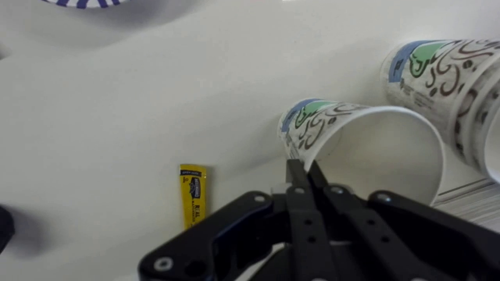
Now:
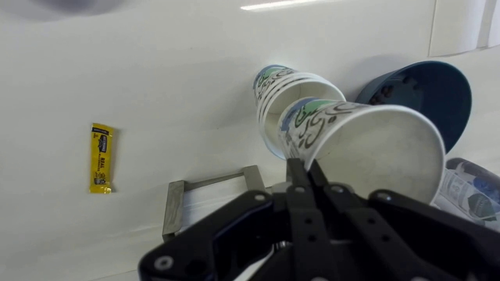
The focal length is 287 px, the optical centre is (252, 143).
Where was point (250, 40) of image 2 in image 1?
[379, 13]
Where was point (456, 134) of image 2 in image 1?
out of view
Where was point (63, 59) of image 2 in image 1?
[136, 90]
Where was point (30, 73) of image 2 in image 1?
[100, 116]
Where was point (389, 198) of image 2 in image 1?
on the gripper
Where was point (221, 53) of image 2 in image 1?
[339, 40]
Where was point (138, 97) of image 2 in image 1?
[233, 121]
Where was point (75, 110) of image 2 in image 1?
[158, 152]
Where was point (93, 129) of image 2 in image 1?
[182, 172]
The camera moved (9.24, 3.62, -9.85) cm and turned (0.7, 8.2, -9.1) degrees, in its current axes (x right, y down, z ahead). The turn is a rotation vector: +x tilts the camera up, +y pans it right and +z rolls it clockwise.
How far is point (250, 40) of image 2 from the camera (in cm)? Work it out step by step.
In image 1: (379, 13)
Lens distortion: small
With the camera's turn undone = (379, 13) rotated by (-0.7, -8.2, 9.1) degrees = (349, 41)
Shift in x = 349 - 250 = 99 px
Pixels from centre = 349 - 252 = 97 px
Depth = (focal length × move right - pixels from centre × move ahead) / shift = (287 × 9.24 - 97 × (-9.85)) / 99 = (2651.88 - (-955.45)) / 99 = 3607.33 / 99 = 36.4 cm
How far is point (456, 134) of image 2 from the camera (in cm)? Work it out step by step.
In image 1: out of view, so can't triangulate
Depth ≈ 41.4 cm
